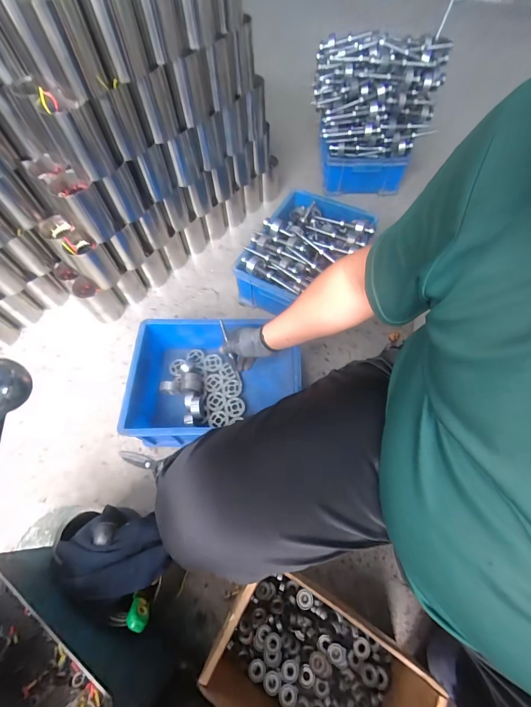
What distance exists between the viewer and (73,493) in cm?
76.3

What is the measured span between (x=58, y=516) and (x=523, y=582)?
865mm

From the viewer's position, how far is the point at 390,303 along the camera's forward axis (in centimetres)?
33.4

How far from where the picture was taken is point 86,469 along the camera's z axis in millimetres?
788

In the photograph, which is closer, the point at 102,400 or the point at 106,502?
the point at 106,502

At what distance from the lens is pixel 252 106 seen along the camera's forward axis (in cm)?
90.8

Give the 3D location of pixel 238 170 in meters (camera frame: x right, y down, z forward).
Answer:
(-0.085, -0.582, 1.010)

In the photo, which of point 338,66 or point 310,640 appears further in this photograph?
point 338,66

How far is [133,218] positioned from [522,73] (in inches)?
75.17

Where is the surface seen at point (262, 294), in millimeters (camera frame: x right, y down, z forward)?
(-8, -167, 899)

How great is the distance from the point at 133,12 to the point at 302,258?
0.568m

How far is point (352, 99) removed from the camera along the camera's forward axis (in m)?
0.956

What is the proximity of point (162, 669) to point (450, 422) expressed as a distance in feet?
2.266

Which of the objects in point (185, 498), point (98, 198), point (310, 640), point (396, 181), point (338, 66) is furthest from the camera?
point (396, 181)

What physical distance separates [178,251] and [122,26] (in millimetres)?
534

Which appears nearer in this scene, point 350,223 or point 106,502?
point 106,502

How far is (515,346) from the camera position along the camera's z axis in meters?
0.199

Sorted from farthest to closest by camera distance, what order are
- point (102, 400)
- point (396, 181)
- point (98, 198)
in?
point (396, 181)
point (102, 400)
point (98, 198)

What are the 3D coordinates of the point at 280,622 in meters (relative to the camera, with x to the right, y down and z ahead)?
(0.029, 0.509, 0.601)

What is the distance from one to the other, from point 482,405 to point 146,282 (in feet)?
3.201

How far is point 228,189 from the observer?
1027mm

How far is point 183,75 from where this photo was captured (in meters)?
0.696

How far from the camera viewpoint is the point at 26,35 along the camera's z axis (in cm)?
54.0
